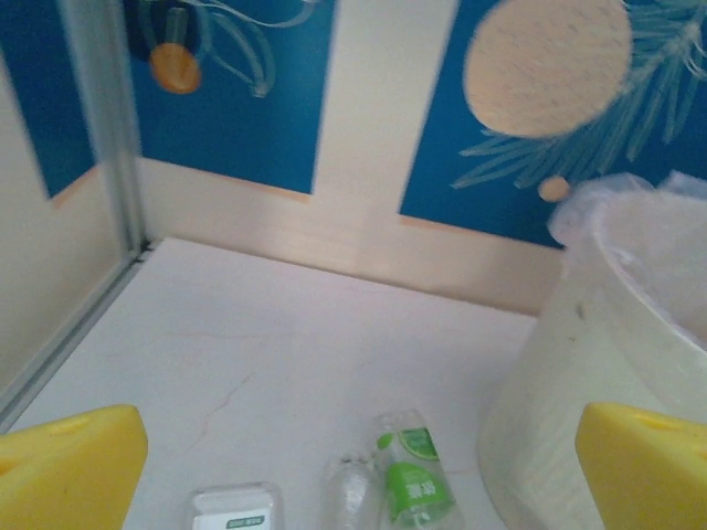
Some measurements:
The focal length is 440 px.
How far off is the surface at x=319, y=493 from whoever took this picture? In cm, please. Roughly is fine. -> 43cm or so.
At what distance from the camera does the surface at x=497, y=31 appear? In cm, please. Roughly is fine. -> Looks like 46cm.
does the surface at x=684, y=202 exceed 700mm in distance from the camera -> no
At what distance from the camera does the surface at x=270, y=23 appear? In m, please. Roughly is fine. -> The camera is 0.49m from the surface at x=270, y=23.
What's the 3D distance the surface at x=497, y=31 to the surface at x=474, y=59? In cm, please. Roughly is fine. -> 3cm
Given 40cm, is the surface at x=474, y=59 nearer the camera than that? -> no
